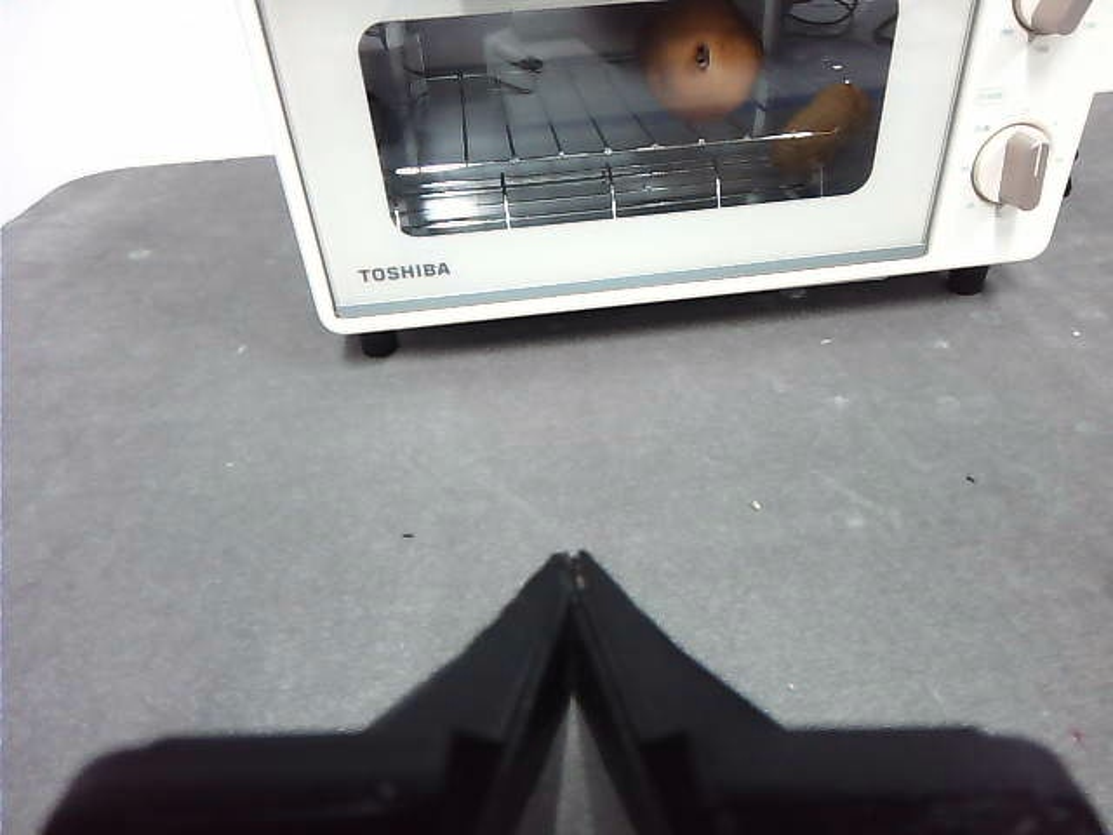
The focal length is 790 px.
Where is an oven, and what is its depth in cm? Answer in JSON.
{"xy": [524, 280], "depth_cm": 37.9}
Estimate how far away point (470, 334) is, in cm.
42.4
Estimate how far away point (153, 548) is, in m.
0.30
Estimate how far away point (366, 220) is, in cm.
35.3
